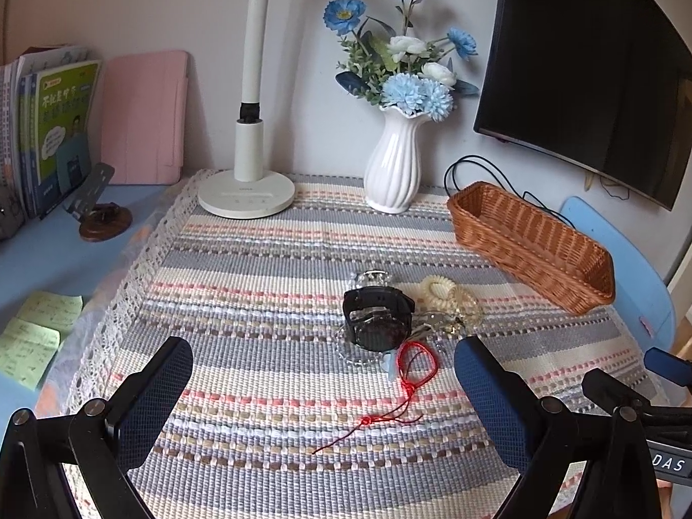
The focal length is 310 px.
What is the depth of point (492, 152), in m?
0.591
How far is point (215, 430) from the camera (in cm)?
19.9
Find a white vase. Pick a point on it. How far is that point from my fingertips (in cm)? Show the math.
Where the fingertips would meet: pixel (324, 328), depth ≈ 13.1 cm
White vase: pixel (392, 171), depth ≈ 46.2 cm
Forward = object depth − fingertip depth = 46.2 − 13.1 = 33.1 cm
Right of the fingertips ≈ 10.3 cm
Down from the fingertips ≈ -15.0 cm
Total distance = √(forward² + right² + down²) = √(33.1² + 10.3² + (-15.0)²) = 37.8 cm
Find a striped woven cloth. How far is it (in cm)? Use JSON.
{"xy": [231, 478], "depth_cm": 17.0}
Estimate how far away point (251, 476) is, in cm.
17.4
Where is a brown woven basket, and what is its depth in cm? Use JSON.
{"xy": [515, 247], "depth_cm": 35.8}
